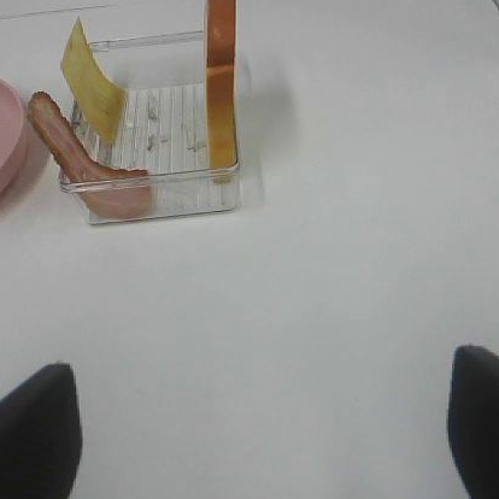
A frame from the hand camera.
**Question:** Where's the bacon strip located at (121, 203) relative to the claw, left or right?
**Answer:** Easy: left.

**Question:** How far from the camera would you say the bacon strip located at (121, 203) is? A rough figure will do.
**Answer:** About 453 mm from the camera.

